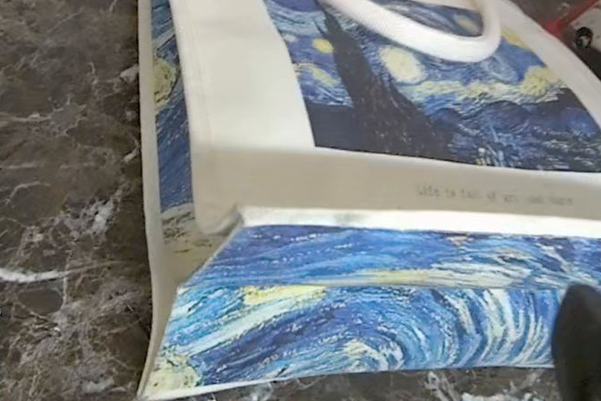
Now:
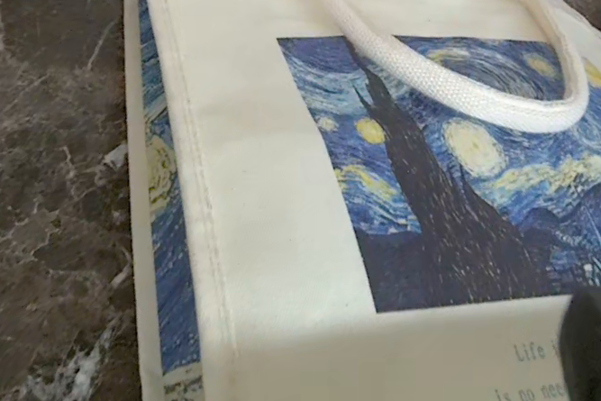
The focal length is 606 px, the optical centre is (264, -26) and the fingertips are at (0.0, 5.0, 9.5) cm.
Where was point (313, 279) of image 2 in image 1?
[271, 121]
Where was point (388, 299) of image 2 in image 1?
[324, 140]
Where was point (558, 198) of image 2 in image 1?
[464, 104]
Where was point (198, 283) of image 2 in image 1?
[190, 114]
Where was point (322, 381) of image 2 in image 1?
[272, 174]
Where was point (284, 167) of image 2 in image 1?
[255, 57]
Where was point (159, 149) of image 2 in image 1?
[163, 67]
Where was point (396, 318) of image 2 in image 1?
[329, 151]
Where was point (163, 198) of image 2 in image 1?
[165, 99]
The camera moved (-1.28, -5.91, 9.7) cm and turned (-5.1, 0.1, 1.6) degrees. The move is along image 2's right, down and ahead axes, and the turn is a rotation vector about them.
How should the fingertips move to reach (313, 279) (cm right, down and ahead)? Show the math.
Same point in image 1: (271, 121)
Lens distortion: small
With the camera's turn undone = (271, 121) rotated by (5.1, -0.1, -1.6) degrees = (273, 65)
Shift in y = 65 - 279 = -214 px
Pixels from centre = 65 - (-26) = 91 px
Depth = (focal length * move down - pixels from centre * move ahead) / shift = (606 * (-5.91) - 91 * 9.7) / (-214) = (-3581.46 - 882.7) / (-214) = -4464.16 / (-214) = 20.9 cm
Right of the camera ~ 1.7 cm
Down from the camera ~ 9.8 cm
From the fingertips = (right, down, depth) - fingertips = (1.7, 9.8, 20.9) - (0.0, 5.0, 9.5) = (1.7, 4.8, 11.4) cm
Between the fingers? no
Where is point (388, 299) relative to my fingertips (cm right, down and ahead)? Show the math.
Same point in image 1: (324, 140)
Lens distortion: small
With the camera's turn undone = (324, 140) rotated by (5.1, -0.1, -1.6) degrees = (326, 82)
Shift in y = 82 - 299 = -217 px
Pixels from centre = 82 - (-26) = 108 px
Depth = (focal length * move down - pixels from centre * move ahead) / shift = (606 * (-5.91) - 108 * 9.7) / (-217) = (-3581.46 - 1047.6) / (-217) = -4629.06 / (-217) = 21.3 cm
Right of the camera ~ 4.4 cm
Down from the camera ~ 10.7 cm
From the fingertips = (right, down, depth) - fingertips = (4.4, 10.7, 21.3) - (0.0, 5.0, 9.5) = (4.4, 5.7, 11.8) cm
Between the fingers? no
